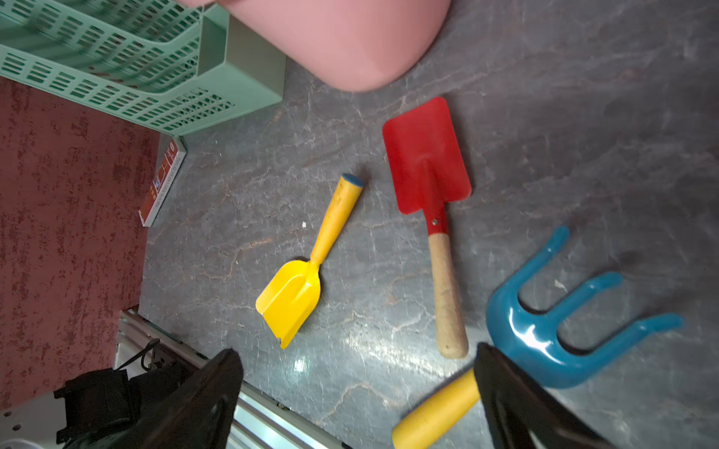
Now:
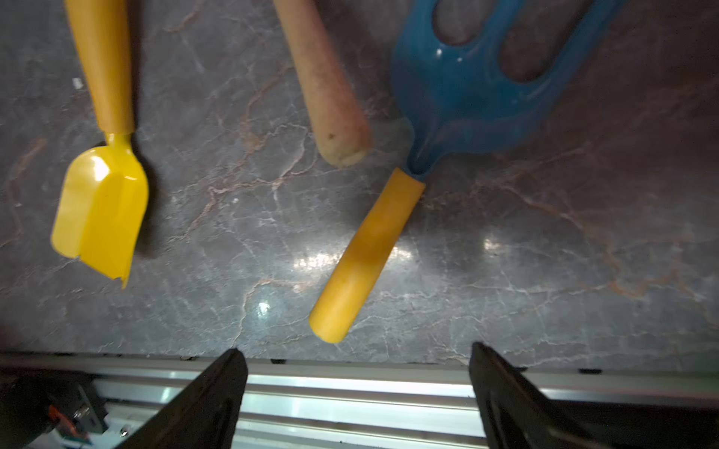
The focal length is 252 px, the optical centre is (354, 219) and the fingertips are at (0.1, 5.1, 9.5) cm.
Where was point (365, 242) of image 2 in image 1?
[446, 403]
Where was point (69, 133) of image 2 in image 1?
[286, 243]
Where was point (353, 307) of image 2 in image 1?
[426, 442]
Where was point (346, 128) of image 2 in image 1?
[456, 346]
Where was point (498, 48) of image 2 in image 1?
[558, 324]
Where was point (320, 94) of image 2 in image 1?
[446, 321]
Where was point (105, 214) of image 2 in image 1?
[287, 296]
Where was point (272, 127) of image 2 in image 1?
[404, 297]
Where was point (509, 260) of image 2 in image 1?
out of view
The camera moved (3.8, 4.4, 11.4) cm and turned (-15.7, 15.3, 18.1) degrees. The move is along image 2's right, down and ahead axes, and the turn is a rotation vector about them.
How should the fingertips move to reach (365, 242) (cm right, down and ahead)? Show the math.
Match in image 1: (446, 403)
Lens distortion: small, but non-square pixels can throw off triangulation
Depth by eye ~ 12.9 cm
Right of the camera = (x - centre x) * depth / focal length = (365 - 354) * 12.9 / 252 = 0.6 cm
Down from the camera = (y - centre y) * depth / focal length = (242 - 219) * 12.9 / 252 = 1.2 cm
Offset = (right, down, depth) - fingertips = (0.6, 1.2, 12.9) - (0.1, 5.1, 9.5) = (0.5, -3.9, 3.4) cm
Would the fingertips close on that exact spot? no
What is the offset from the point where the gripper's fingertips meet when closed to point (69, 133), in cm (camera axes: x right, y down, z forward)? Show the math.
Match in image 1: (286, 243)
Lens distortion: small
With the camera's turn undone = (286, 243) rotated by (15.7, -15.3, -18.1) degrees = (208, 207)
Shift in x = 208 - 69 = 139 px
Pixels from centre = 208 - 354 = -146 px
Depth = (focal length * move right - pixels from centre * move ahead) / shift = (252 * 3.8 - (-146) * 11.4) / 139 = (957.6 - (-1664.4)) / 139 = 2622 / 139 = 18.9 cm
Right of the camera ~ -21.5 cm
Down from the camera ~ -6.0 cm
Offset = (right, down, depth) - fingertips = (-21.5, -6.0, 18.9) - (0.1, 5.1, 9.5) = (-21.6, -11.1, 9.4) cm
Would the fingertips close on that exact spot? no
